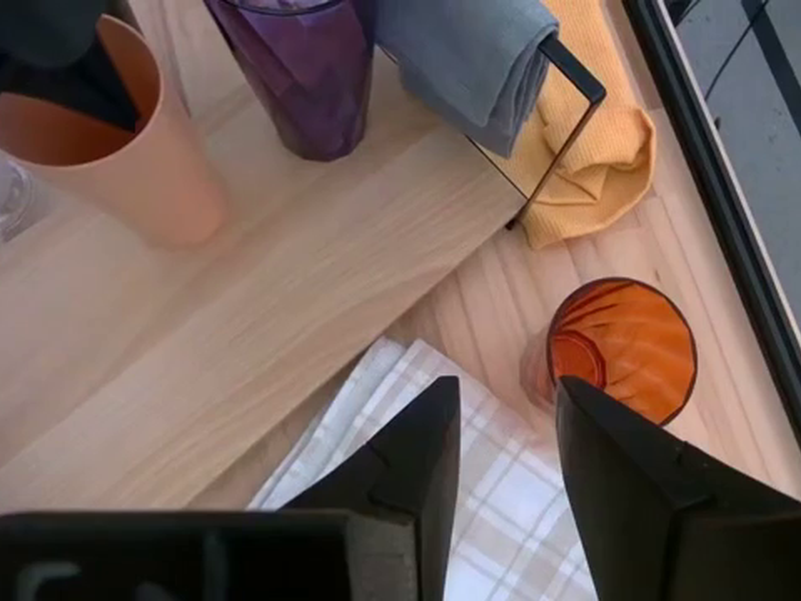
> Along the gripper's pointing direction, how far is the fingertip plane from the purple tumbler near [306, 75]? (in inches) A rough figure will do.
The purple tumbler near [306, 75]: 8in.
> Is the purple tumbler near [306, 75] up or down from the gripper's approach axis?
Shift up.
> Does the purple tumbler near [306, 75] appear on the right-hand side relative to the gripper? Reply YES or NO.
NO.
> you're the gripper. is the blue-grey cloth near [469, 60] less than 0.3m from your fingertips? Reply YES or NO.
YES.
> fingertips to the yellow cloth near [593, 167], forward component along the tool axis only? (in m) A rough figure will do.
Approx. 0.34m.
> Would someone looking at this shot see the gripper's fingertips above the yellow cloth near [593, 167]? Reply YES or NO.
NO.
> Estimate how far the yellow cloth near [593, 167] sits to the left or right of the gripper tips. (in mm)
Around 91mm right.
